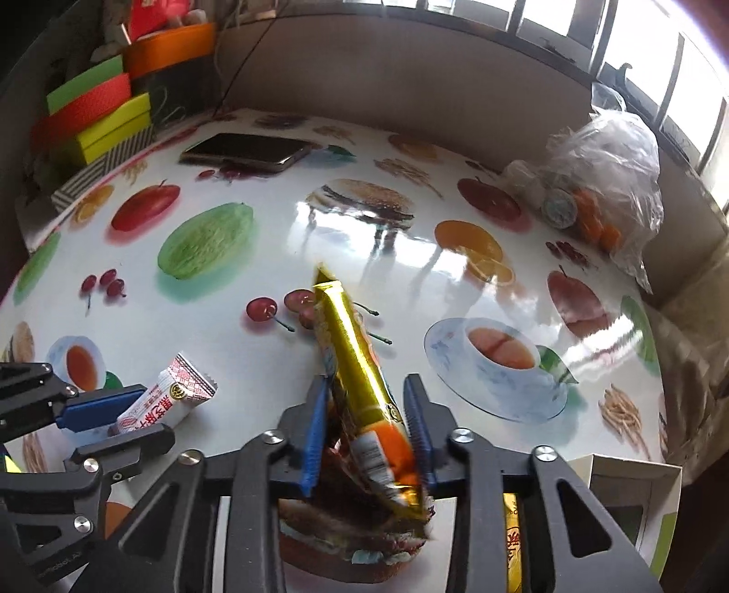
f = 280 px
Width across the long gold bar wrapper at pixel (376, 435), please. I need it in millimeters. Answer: 22 mm wide.
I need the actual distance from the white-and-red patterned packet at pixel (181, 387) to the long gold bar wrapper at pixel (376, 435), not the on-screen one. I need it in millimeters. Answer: I get 93 mm.
